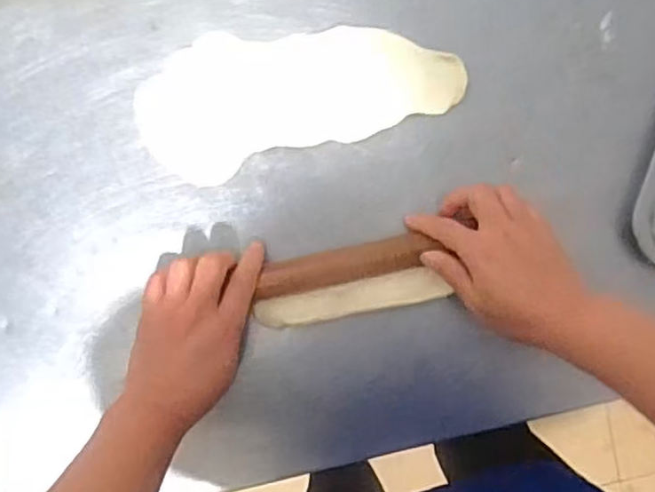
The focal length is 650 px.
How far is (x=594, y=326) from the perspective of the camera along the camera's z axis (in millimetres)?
417

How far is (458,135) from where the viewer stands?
52.0 cm

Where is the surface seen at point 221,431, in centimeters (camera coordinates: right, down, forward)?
(-8.7, 15.2, 53.2)

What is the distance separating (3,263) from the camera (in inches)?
20.29

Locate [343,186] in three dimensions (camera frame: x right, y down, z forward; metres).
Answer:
(0.014, -0.048, 0.522)

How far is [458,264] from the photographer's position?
483mm

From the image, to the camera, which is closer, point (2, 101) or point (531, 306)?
point (531, 306)

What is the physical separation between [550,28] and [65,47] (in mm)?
383

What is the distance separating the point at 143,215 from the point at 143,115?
7.8 centimetres

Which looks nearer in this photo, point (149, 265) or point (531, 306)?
point (531, 306)

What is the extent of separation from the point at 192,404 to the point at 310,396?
0.120 metres

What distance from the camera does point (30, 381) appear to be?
1.701ft

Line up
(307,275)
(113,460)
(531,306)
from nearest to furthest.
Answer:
(113,460) < (531,306) < (307,275)

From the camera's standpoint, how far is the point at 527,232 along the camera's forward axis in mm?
473

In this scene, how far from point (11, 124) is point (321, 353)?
0.302m

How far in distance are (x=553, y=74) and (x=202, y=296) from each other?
332mm

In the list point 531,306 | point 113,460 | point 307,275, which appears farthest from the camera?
point 307,275

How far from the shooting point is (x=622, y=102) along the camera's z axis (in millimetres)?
527

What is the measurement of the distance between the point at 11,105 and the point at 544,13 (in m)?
0.426

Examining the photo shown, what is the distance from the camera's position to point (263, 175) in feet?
1.691

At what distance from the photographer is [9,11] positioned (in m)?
0.508

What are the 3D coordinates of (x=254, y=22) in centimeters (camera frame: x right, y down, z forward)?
(-5.7, -17.4, 51.4)

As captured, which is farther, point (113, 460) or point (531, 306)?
point (531, 306)
